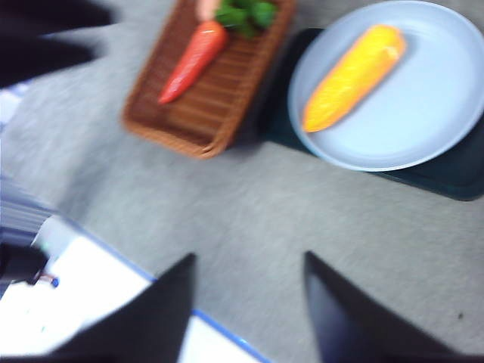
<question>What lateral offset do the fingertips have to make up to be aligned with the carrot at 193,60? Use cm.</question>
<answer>left: 7.7 cm</answer>
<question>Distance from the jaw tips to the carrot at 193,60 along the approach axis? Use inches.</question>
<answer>15.8 in</answer>
